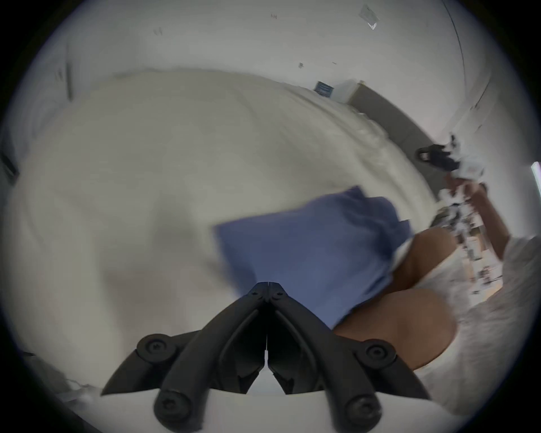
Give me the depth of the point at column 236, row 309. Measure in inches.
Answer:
about 2.9 inches
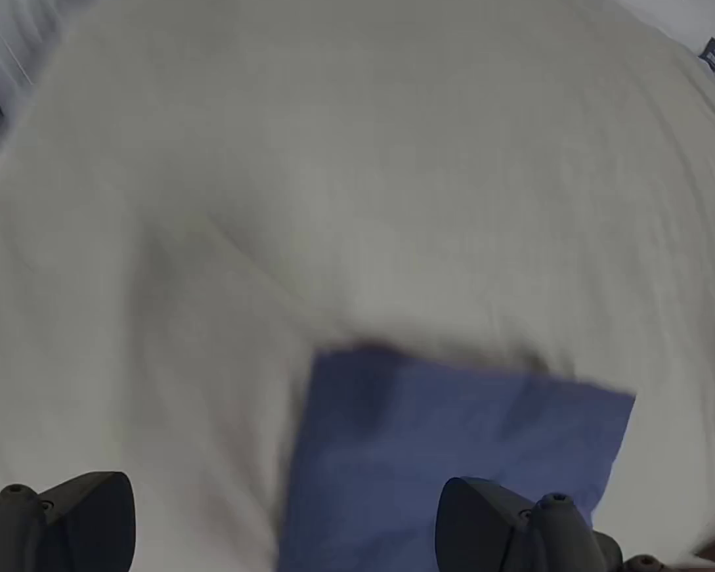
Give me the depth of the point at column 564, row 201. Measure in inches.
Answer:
about 12.5 inches
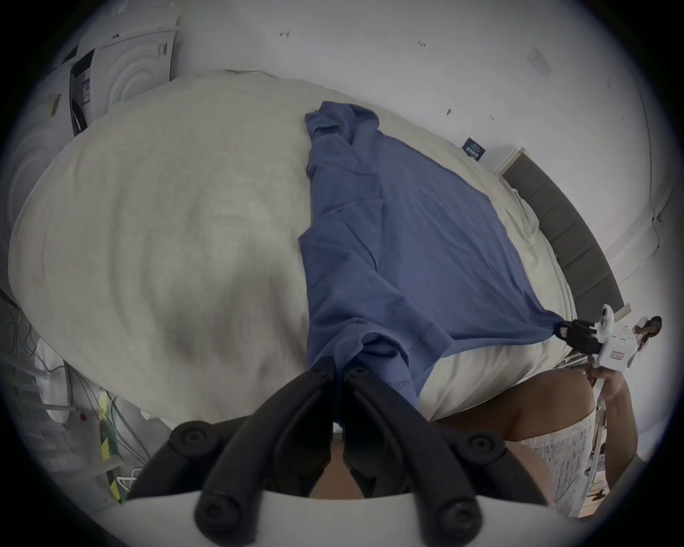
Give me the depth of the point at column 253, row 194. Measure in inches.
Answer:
about 7.8 inches
